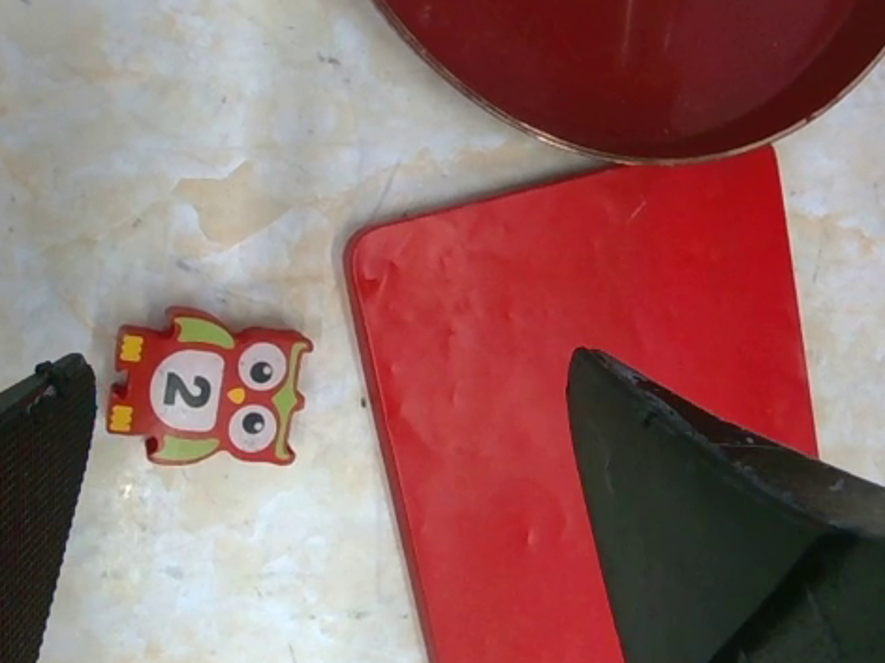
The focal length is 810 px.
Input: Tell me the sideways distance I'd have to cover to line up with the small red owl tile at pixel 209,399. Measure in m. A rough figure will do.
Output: Left 0.04m
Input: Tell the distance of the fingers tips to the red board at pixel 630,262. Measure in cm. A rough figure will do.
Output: 23cm
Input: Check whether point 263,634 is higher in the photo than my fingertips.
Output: No
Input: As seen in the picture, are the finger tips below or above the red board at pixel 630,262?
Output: Below
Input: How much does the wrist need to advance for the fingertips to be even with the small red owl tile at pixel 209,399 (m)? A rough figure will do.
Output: 0.07m
